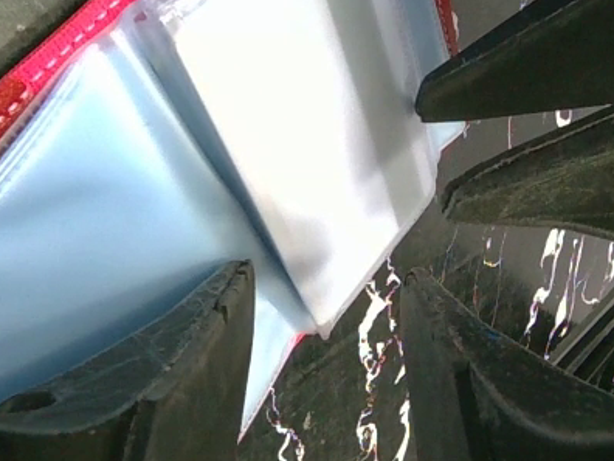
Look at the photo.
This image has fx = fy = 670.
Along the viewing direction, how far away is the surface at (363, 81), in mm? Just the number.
149
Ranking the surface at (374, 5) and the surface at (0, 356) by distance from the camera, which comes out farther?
surface at (374, 5)
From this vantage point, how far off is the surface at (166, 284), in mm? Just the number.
132
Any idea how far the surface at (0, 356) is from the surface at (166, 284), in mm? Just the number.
34
